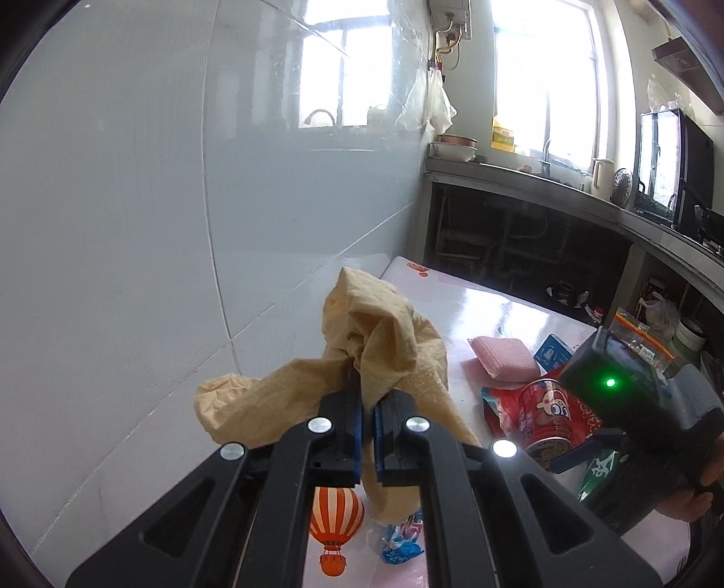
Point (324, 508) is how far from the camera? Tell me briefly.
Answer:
The distance from the camera to point (324, 508) is 0.207 metres.
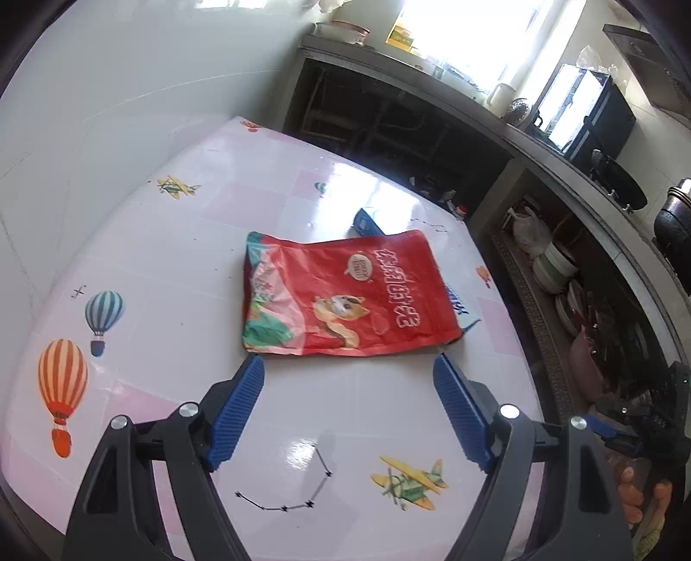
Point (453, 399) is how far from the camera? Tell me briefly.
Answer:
The distance from the camera to point (453, 399) is 0.089 metres.
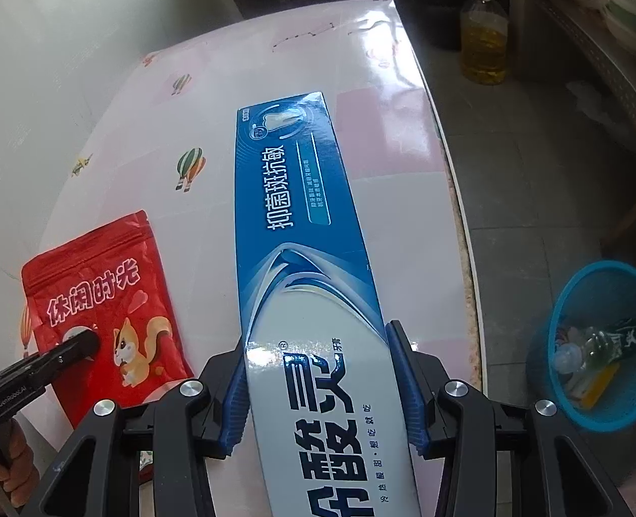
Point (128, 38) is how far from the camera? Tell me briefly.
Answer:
The distance from the camera to point (128, 38) is 0.535 metres.
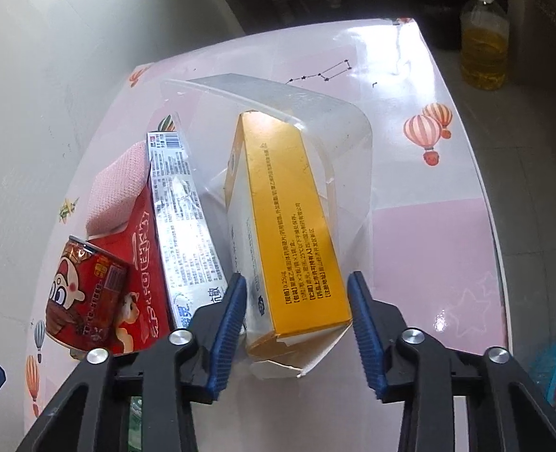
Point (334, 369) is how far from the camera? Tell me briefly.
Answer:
The distance from the camera to point (334, 369) is 0.151 metres.
